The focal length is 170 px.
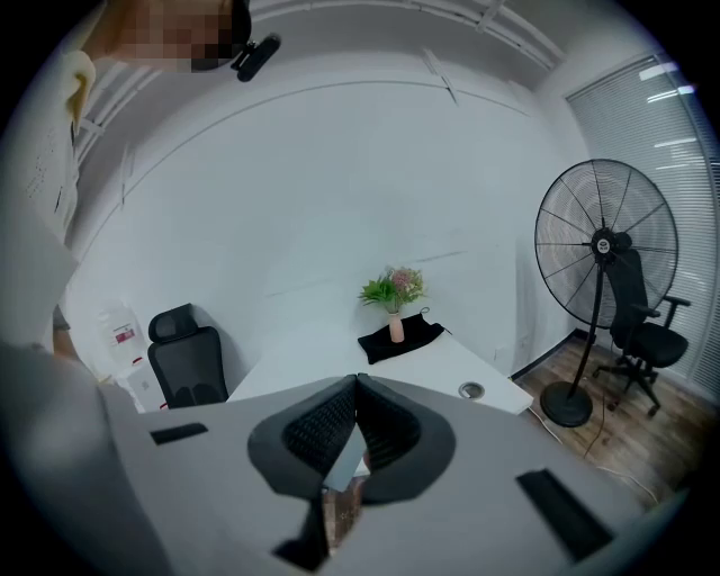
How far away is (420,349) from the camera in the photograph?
59.4 cm

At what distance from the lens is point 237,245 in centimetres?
68.5

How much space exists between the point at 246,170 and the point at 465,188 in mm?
1097

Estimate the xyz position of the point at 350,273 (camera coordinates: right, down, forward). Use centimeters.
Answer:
(-3.8, -7.3, 74.5)

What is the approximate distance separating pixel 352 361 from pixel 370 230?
554 mm

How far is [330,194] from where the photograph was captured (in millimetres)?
687

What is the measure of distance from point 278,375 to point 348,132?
3.726 feet

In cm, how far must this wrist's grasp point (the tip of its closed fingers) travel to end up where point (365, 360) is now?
54.3

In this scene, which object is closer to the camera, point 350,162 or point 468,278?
point 350,162

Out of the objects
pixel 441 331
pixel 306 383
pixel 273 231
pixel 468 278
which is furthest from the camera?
pixel 468 278

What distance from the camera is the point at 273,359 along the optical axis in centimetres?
74.1

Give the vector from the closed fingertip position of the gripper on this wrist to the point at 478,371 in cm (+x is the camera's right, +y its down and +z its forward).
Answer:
(34.3, 17.6, 28.7)

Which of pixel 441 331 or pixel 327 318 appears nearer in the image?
pixel 441 331

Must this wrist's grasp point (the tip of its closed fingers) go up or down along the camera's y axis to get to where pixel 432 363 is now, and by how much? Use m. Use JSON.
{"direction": "down", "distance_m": 0.182}

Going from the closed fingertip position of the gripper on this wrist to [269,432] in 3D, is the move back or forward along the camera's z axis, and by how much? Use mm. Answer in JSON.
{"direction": "back", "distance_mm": 59}

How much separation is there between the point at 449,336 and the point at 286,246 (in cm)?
78.3

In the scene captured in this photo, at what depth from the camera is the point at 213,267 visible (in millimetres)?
686

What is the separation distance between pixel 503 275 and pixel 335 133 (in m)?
1.163

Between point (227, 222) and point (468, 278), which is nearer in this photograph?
point (227, 222)

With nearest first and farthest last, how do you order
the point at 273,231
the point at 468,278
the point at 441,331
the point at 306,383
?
the point at 306,383
the point at 441,331
the point at 273,231
the point at 468,278

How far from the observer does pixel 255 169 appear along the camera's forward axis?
63.5 cm

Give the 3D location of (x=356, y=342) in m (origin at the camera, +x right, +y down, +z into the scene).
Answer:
(-0.014, 0.241, 0.766)

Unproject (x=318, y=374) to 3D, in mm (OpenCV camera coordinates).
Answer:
(-147, 305, 576)

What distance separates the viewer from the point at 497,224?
758mm

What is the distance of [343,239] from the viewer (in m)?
0.721

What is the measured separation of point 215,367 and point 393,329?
88.6cm

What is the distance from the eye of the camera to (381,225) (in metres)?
0.724
